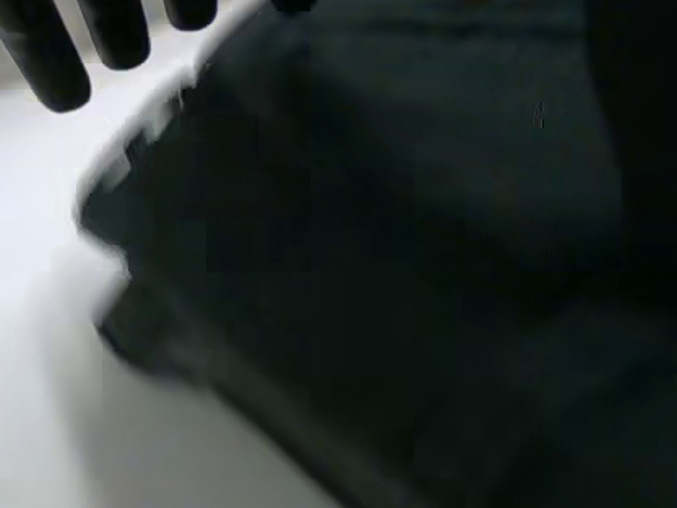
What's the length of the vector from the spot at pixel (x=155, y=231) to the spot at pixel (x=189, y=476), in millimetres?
approx 99mm
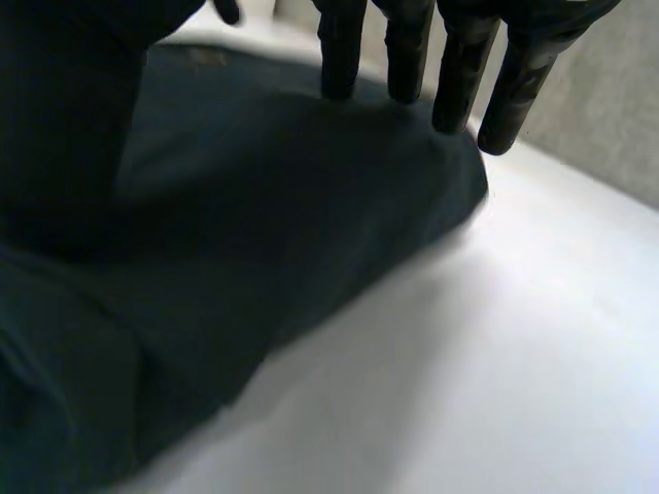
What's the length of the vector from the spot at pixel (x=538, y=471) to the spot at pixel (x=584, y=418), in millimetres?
approx 60mm
